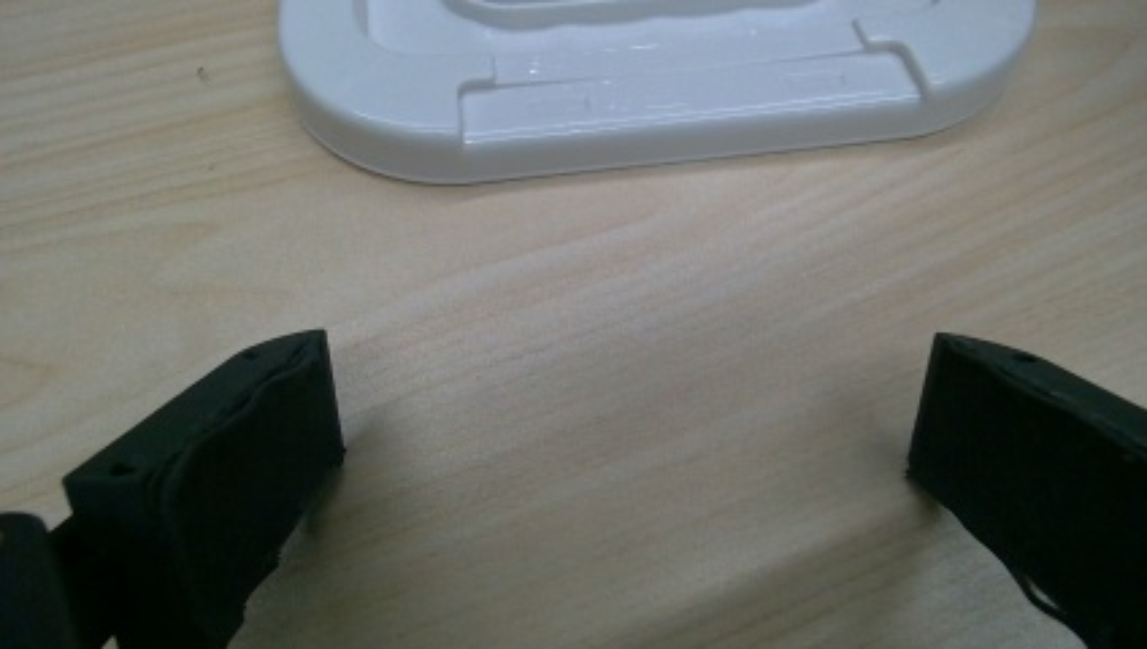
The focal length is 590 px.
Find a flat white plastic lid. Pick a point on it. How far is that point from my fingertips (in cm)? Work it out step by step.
Where the fingertips would meet: pixel (626, 358), depth ~ 11.2 cm
Flat white plastic lid: pixel (650, 104), depth ~ 11.7 cm
Forward = object depth - fingertip depth = 11.7 - 11.2 = 0.5 cm
Right of the fingertips ~ 0.5 cm
Down from the fingertips ~ -5.0 cm
Distance = sqrt(forward**2 + right**2 + down**2) = sqrt(0.5**2 + 0.5**2 + (-5.0)**2) = 5.0 cm
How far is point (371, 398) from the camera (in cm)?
10.1
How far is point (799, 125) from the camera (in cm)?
11.9
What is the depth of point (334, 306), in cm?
10.9
